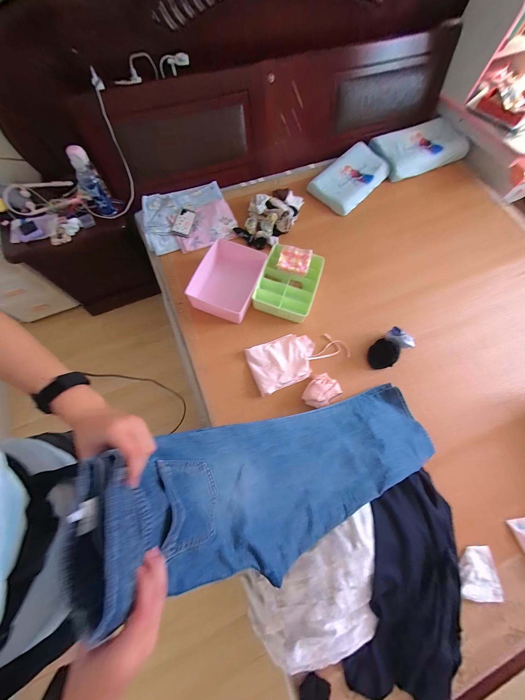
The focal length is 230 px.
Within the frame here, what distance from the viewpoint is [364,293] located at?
108.7cm

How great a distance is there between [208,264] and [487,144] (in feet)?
5.224

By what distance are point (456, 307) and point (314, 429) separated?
88.7cm

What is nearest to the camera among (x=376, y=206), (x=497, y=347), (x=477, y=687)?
(x=477, y=687)

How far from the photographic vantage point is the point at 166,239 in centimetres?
106.8

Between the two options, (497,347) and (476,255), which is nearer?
(497,347)

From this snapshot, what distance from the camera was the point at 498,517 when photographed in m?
0.751

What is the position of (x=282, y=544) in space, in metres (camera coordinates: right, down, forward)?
(0.040, 0.378, 0.452)

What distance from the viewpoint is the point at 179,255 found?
1077 mm

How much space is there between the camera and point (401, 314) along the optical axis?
103.1 centimetres

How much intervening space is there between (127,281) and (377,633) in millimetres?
1703

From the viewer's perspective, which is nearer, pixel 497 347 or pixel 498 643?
pixel 498 643

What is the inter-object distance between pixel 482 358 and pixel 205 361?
1119 millimetres

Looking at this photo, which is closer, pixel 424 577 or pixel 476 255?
pixel 424 577

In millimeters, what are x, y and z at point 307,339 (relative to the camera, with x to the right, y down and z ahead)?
(186, -43, 959)

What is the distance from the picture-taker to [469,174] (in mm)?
1263

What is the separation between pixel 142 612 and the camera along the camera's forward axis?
0.750 ft

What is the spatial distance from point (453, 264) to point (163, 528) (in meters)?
1.501

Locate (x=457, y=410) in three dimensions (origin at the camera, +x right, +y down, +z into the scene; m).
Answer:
(0.742, 0.229, 0.884)

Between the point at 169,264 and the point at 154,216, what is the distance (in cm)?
24.7

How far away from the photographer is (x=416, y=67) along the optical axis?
1143 millimetres

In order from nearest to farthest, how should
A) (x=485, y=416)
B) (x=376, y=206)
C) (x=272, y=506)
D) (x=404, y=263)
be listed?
(x=272, y=506), (x=485, y=416), (x=404, y=263), (x=376, y=206)

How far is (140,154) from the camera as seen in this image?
102.1cm
